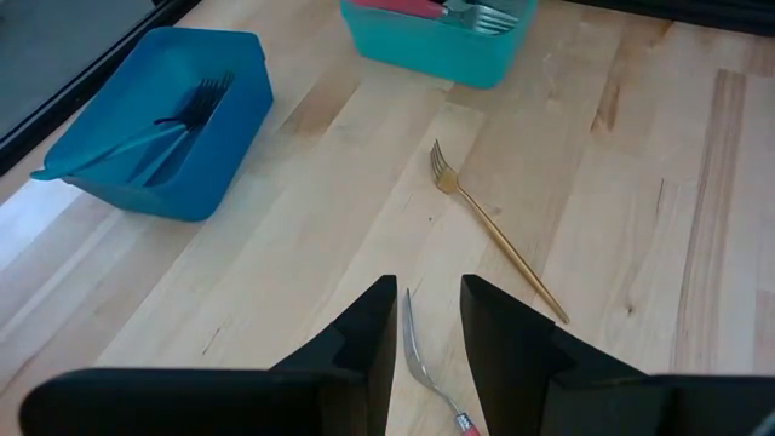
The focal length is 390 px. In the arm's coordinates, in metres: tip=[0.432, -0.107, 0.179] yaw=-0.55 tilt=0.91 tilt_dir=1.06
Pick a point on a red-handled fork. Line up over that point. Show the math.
Red-handled fork: at (413, 354)
Going straight down, the gripper lands at: (421, 393)
Gap right in the image ≈ -0.005 m
Gap up in the image ≈ 0.026 m
Image right, in the arm's axes = (cos(yaw), sin(yaw)) = (cos(-0.55), sin(-0.55)) = (0.853, -0.523)
Image up, in the arm's axes = (-sin(yaw), cos(yaw)) = (0.523, 0.853)
Move = gap right · image right + gap up · image up = -0.005 · (0.853, -0.523) + 0.026 · (0.523, 0.853) = (0.009, 0.025) m
Goal = tip + move = (0.432, -0.107) + (0.009, 0.025) = (0.441, -0.082) m
Distance to move = √(0.009² + 0.025²) = 0.027 m
Lined up to begin with (within 0.02 m)? 0.027 ≥ 0.02, so no
